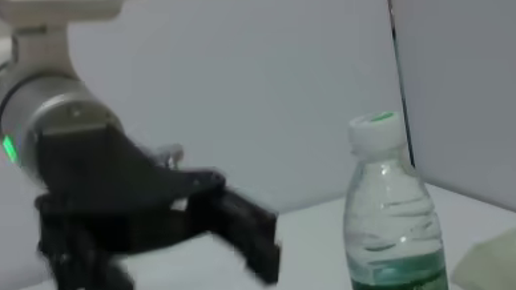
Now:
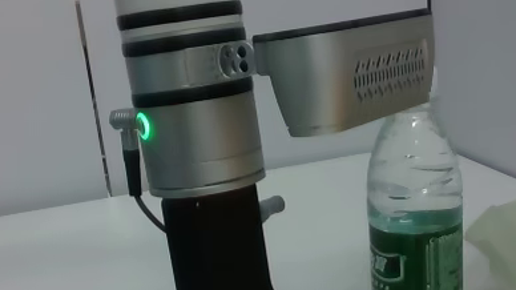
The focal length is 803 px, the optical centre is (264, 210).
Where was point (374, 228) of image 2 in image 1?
[356, 281]
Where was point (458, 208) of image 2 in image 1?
[439, 251]
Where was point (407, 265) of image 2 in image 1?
out of view
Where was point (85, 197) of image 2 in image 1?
hidden
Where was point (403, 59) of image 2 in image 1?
moved
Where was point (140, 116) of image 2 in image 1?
moved
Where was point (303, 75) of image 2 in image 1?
moved
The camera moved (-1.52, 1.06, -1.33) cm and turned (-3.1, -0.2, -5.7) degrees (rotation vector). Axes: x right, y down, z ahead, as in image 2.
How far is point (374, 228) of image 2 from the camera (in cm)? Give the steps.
Same point in image 1: (356, 281)
Lens distortion: small
Corrected for the turn = (356, 281) rotated by (3.1, 0.2, 5.7) degrees = (353, 246)
Parallax in x = 353 − 374 = -21 px
Pixels from centre = 353 − 264 = 89 px
Depth = (focal length × move right − pixels from centre × move ahead) / parallax = (803 × (-1.52) − 89 × (-1.33)) / (-21) = (-1220.56 − (-118.37)) / (-21) = -1102.19 / (-21) = 52.5 cm
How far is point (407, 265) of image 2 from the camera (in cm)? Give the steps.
Same point in image 1: out of view, so can't triangulate
Depth ≈ 50.3 cm
